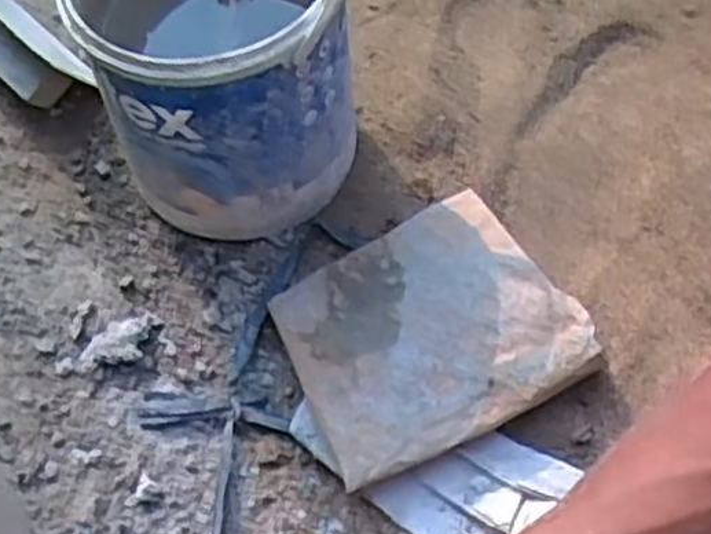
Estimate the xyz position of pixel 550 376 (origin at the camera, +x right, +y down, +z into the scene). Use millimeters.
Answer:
(118, 66, 555)

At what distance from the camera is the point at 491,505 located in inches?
21.95

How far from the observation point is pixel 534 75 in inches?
28.33

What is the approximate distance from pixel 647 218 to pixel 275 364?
27.9cm

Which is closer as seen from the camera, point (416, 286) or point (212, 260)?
point (416, 286)

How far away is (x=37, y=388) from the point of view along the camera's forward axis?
634mm

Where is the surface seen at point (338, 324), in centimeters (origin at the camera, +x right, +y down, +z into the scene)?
(-1.1, 3.7, 60.4)

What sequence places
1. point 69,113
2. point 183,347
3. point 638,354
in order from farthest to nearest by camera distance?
point 69,113, point 183,347, point 638,354

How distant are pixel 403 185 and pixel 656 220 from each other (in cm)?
18.3

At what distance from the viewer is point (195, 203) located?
24.95 inches

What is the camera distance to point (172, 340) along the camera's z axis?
0.66m

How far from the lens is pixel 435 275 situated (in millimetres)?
604

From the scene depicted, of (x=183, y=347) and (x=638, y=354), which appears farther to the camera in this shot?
(x=183, y=347)

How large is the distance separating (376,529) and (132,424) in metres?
0.17

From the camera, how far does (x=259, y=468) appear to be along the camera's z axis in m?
0.60

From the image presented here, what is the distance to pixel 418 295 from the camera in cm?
60.1

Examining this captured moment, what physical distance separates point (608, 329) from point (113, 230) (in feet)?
1.21

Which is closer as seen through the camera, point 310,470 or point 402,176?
point 310,470

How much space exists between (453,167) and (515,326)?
158mm

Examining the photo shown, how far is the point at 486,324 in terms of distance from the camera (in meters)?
0.58

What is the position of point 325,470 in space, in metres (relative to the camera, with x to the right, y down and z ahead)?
(-0.019, 0.129, 0.594)

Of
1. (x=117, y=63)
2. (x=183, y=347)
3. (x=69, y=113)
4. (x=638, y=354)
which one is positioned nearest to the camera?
(x=117, y=63)

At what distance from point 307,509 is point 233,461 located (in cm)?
6.0
